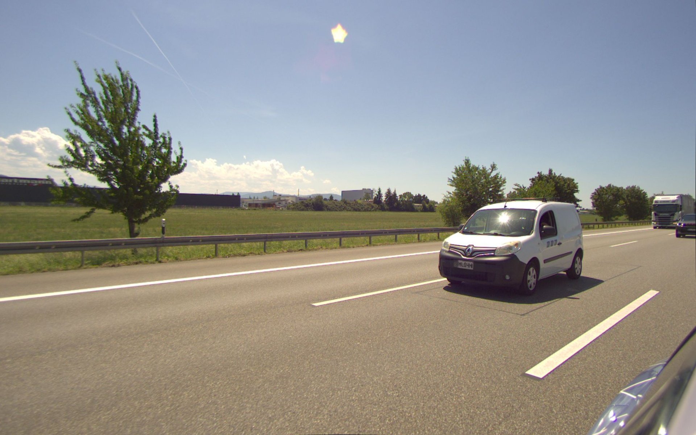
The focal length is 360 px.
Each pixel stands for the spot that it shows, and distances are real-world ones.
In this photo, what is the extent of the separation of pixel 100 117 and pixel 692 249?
84.6 ft

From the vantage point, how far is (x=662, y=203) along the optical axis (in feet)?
146

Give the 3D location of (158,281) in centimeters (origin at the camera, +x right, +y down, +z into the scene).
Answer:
(-432, 152, 839)

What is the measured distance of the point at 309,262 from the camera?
11207 millimetres

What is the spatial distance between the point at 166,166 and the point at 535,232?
51.3 feet

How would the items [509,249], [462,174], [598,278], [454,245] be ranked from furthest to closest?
[462,174]
[598,278]
[454,245]
[509,249]

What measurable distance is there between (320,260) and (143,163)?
992 cm

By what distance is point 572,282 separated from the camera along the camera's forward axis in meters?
7.86

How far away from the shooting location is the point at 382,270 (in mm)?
9470

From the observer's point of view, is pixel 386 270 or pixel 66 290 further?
pixel 386 270

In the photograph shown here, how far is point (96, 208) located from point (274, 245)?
26.7 feet

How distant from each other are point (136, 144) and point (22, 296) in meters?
10.9

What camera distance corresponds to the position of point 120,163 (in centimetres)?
1528

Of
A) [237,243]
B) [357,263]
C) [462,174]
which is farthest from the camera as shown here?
[462,174]

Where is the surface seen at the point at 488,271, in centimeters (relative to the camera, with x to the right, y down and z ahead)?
(286, 110, 708)

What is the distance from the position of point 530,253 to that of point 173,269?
8.57 meters

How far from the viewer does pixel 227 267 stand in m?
10.0

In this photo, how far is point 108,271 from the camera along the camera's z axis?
30.7 feet

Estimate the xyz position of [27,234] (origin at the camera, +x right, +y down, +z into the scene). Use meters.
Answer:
(-27.97, 1.82, 31.80)

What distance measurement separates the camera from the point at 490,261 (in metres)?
6.79

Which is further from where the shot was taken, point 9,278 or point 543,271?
point 9,278

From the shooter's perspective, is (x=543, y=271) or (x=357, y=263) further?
(x=357, y=263)

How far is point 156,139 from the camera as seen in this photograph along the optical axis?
16.7 metres
